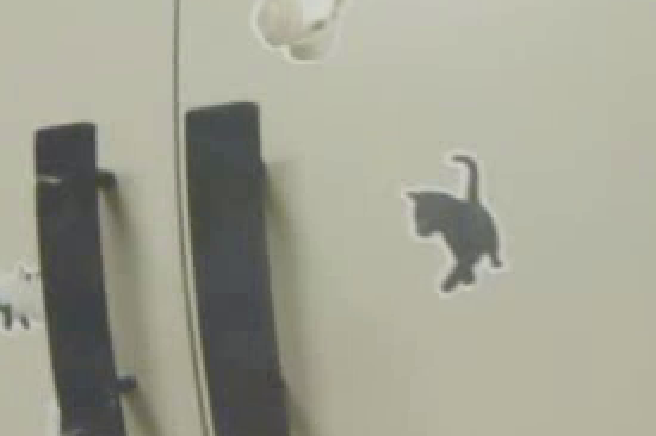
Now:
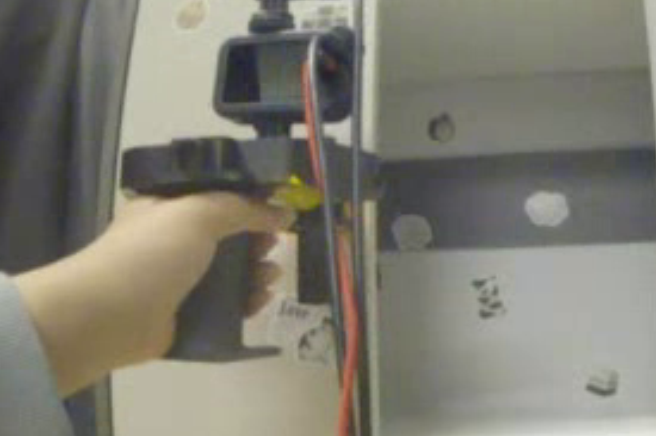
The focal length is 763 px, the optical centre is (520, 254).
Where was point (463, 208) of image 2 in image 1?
hidden
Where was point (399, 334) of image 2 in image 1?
hidden
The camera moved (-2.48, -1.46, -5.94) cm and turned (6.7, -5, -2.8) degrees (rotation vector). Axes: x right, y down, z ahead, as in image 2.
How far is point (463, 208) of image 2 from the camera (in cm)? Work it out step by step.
Same point in image 1: hidden, so can't triangulate
Depth by eye ≈ 81.9 cm
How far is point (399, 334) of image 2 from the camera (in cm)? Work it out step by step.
Same point in image 1: hidden, so can't triangulate
Depth by eye ≈ 80.7 cm
